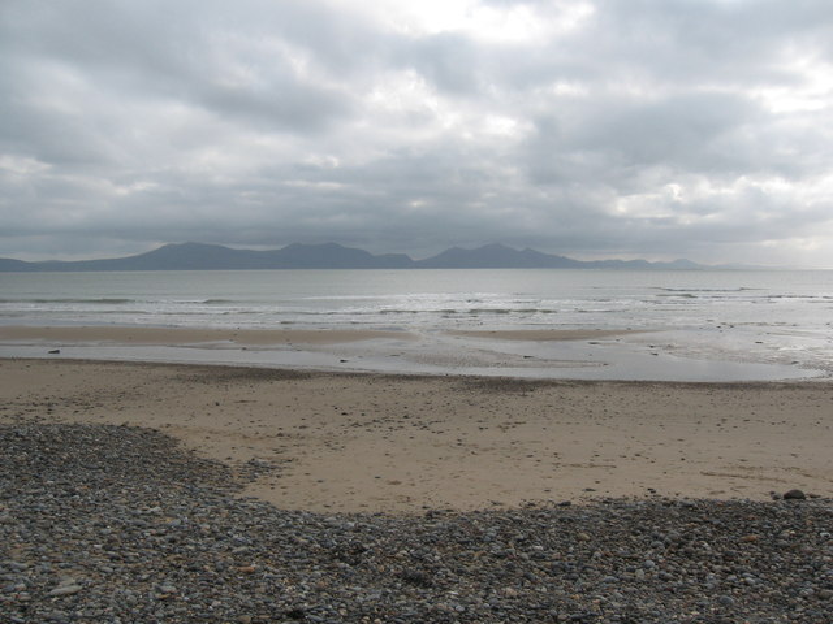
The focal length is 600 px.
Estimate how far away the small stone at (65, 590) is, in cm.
464.1
